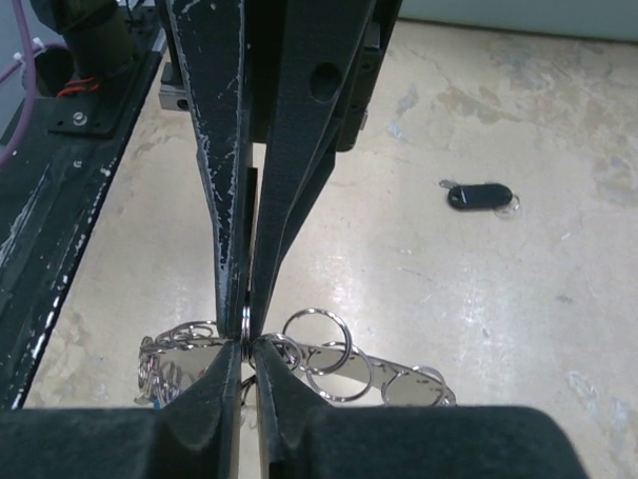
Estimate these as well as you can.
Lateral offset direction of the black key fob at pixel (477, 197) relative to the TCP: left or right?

Going by the photo, right.

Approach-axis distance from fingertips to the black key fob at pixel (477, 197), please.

20.0 cm in the pointing direction.

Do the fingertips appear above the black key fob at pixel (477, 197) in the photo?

No.

